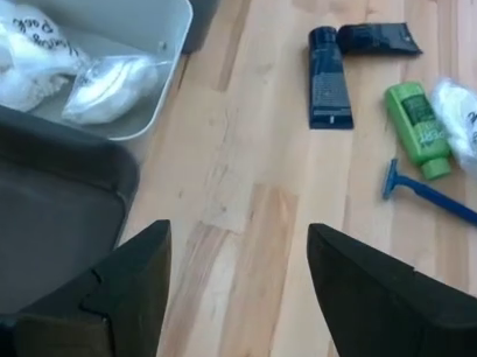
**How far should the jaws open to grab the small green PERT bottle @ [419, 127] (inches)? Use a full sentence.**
To grasp the small green PERT bottle @ [419, 127], the gripper must open about 1.4 in.

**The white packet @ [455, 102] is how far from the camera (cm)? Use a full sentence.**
The range from the camera to the white packet @ [455, 102] is 35.1 cm.

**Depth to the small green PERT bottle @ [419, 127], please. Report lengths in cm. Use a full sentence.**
Looking through the camera, the small green PERT bottle @ [419, 127] is about 35.7 cm away.

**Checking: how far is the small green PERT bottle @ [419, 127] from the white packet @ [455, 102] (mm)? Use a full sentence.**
The actual distance between the small green PERT bottle @ [419, 127] and the white packet @ [455, 102] is close to 40 mm.

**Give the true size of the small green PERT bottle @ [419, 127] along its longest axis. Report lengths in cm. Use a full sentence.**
The length of the small green PERT bottle @ [419, 127] is about 9.7 cm.

